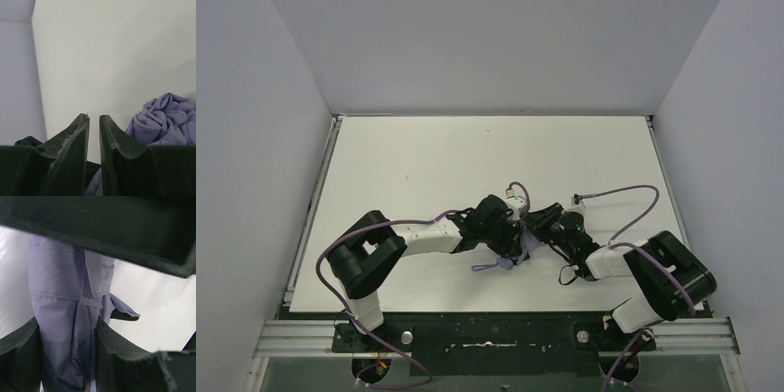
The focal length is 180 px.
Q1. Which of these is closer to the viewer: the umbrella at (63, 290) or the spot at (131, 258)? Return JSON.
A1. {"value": "spot at (131, 258)"}

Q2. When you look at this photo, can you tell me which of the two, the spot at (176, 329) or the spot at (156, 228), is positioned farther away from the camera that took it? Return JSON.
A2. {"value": "spot at (176, 329)"}

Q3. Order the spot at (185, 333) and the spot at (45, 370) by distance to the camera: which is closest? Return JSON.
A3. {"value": "spot at (45, 370)"}

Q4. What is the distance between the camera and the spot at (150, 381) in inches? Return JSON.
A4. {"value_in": 1.4}

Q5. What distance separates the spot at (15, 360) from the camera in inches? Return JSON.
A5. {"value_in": 2.4}

